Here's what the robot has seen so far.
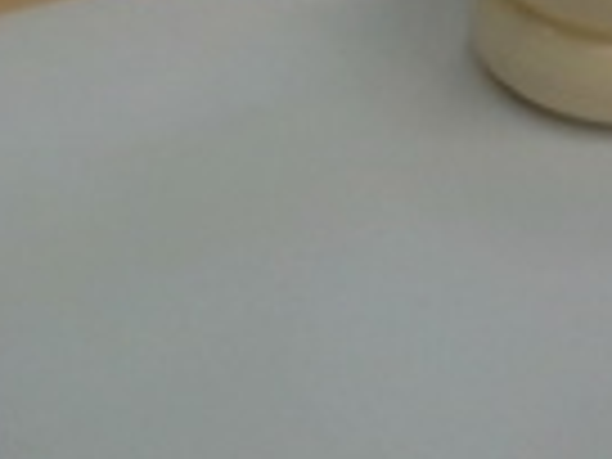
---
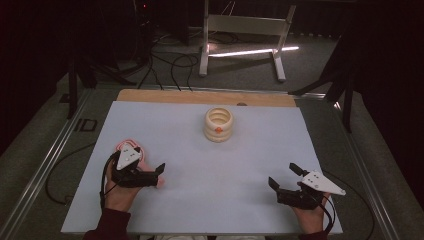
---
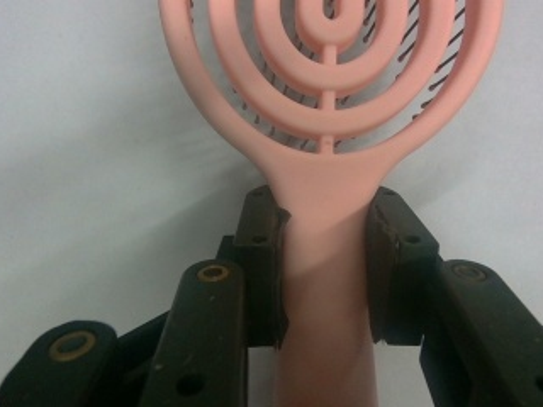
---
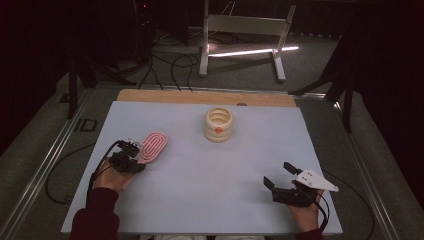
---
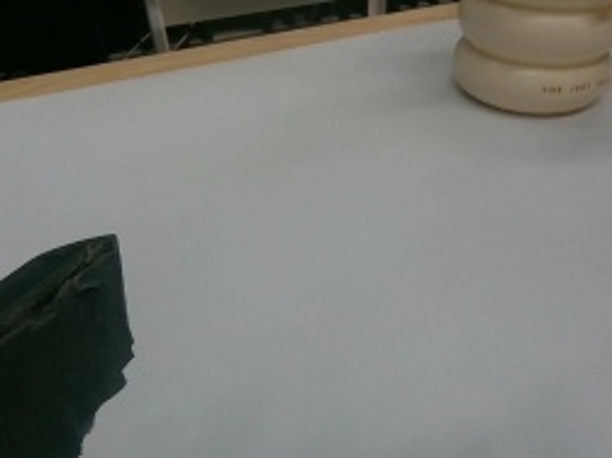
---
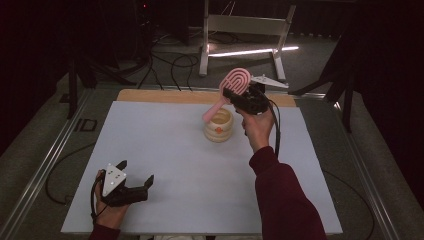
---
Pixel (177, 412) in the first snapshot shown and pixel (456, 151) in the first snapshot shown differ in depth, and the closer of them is pixel (177, 412) in the first snapshot shown.
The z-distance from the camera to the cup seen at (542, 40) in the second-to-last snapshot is 11.7 inches.
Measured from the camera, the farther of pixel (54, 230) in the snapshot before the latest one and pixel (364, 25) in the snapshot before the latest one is pixel (364, 25) in the snapshot before the latest one.
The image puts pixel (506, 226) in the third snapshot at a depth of 4.5 inches.
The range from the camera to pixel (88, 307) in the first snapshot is 10.6 inches.
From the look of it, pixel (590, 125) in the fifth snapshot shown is 12.5 inches from the camera.
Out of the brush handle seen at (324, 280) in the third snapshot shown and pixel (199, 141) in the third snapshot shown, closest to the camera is the brush handle seen at (324, 280) in the third snapshot shown.
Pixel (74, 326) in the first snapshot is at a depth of 10.4 inches.
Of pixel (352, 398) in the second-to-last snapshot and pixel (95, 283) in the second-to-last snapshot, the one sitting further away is pixel (352, 398) in the second-to-last snapshot.
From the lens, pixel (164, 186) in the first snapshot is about 12.2 inches away.
